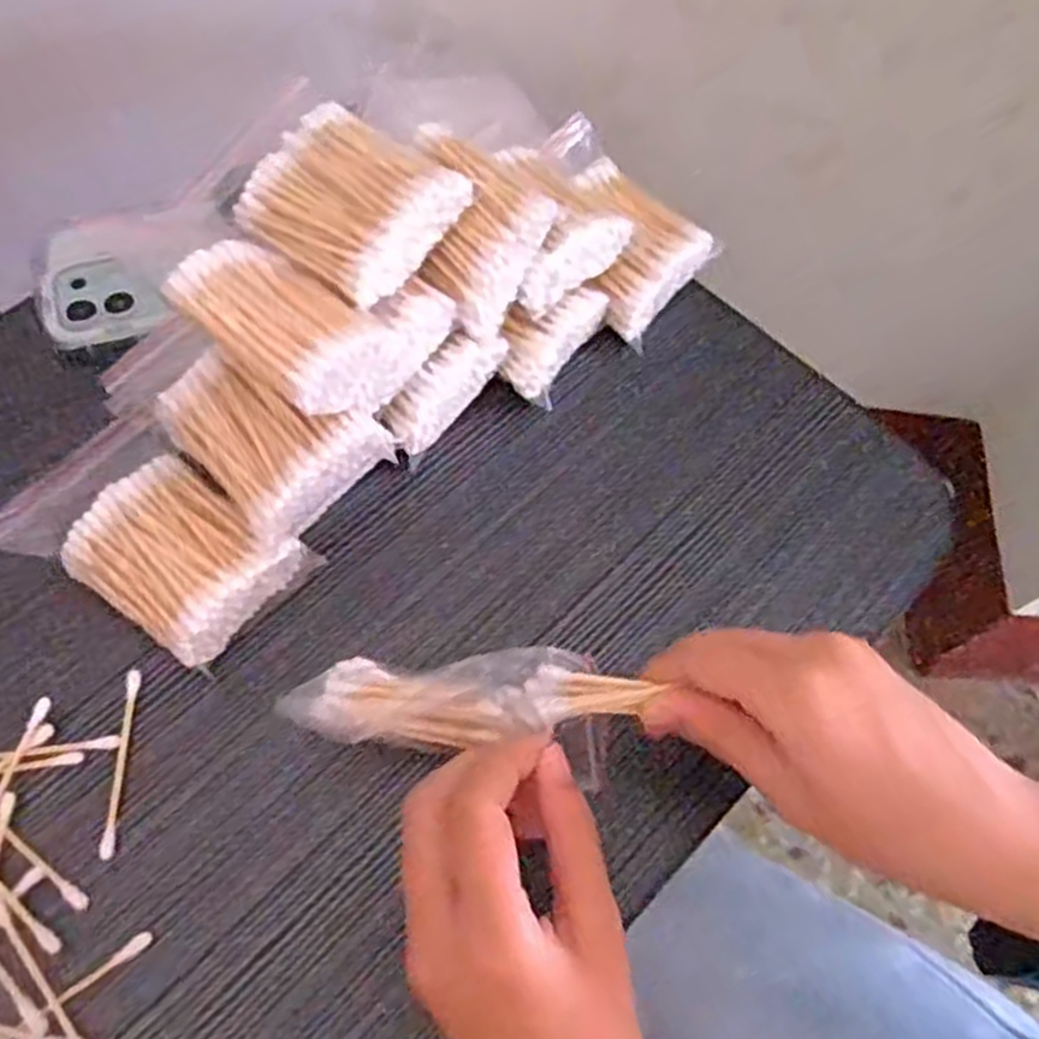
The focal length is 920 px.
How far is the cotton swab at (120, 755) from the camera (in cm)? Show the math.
Opposite edges: (134, 669), (105, 862)
True span ~ 7.4 cm
Apparent span = sqrt((134 - 105)**2 + (862 - 669)**2) = 195 px
Depth = focal length * true span / apparent span = 920 * 7.4 / 195 = 34.9 cm
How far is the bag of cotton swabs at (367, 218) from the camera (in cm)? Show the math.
Opposite edges: (267, 154), (426, 258)
True span ~ 7.6 cm
Apparent span = sqrt((426 - 267)**2 + (258 - 154)**2) = 190 px
Depth = focal length * true span / apparent span = 920 * 7.6 / 190 = 36.8 cm
